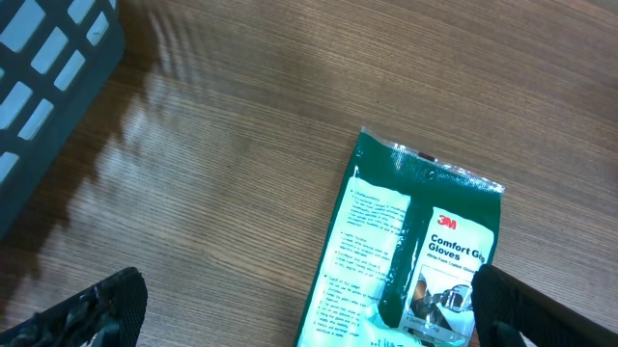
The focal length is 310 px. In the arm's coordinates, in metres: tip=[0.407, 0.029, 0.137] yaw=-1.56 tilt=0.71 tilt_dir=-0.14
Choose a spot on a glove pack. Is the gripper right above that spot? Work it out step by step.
Glove pack: pixel (415, 250)
Going straight down, the gripper lands at: (283, 264)
Offset right in the picture ≈ 0.099 m
Offset up in the picture ≈ 0.011 m
Picture right, in the arm's axes = (cos(yaw), sin(yaw)) = (cos(-1.56), sin(-1.56)) = (0.011, -1.000)
Picture up, in the arm's axes = (-sin(yaw), cos(yaw)) = (1.000, 0.011)
Move = offset right × picture right + offset up × picture up = 0.099 × (0.011, -1.000) + 0.011 × (1.000, 0.011) = (0.012, -0.099) m
Target = tip + move = (0.407, 0.029) + (0.012, -0.099) = (0.419, -0.070) m
Length of the move = √(0.012² + (-0.099)²) = 0.100 m
Lined up (within 0.02 m)? 0.100 ≥ 0.02, so no
